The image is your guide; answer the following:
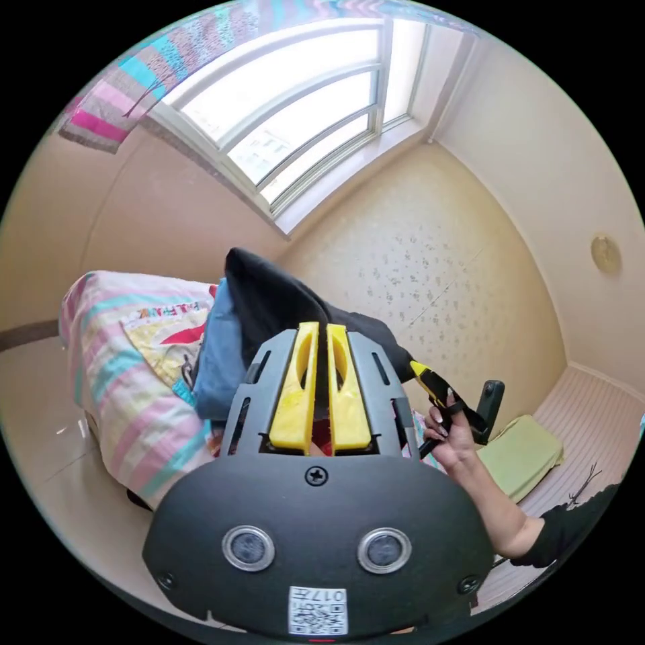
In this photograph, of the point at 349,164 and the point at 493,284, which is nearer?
the point at 349,164

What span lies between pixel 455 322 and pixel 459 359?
410 millimetres

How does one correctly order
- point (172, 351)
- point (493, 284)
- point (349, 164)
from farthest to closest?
1. point (493, 284)
2. point (349, 164)
3. point (172, 351)

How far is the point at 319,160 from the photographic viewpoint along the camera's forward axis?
1222 millimetres

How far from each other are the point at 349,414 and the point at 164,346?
0.52 m

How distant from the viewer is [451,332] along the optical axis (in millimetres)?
1732

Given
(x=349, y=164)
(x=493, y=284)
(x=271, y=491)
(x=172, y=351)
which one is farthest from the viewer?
(x=493, y=284)

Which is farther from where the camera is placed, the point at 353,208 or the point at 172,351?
the point at 353,208

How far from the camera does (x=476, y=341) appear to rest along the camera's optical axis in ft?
5.59

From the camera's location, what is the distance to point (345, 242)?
165.9 centimetres

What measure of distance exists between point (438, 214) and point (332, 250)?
1133 millimetres

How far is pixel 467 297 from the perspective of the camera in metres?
1.64

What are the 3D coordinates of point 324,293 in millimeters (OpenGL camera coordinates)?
(-13, 343, -1783)

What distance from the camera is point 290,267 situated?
5.753 ft

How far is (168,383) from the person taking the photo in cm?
33.8

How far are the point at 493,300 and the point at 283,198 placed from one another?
7.652 feet

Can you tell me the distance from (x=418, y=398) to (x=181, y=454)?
2.11 m

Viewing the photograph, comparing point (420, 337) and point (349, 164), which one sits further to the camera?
point (420, 337)

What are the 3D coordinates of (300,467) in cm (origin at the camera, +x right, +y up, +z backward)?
(-0.7, -4.1, -4.8)

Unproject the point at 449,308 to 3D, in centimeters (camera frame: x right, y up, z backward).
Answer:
(126.0, 22.5, -169.2)

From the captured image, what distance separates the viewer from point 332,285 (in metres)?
1.76

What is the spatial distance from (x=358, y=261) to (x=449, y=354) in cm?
134.6

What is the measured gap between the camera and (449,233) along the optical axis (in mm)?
1509
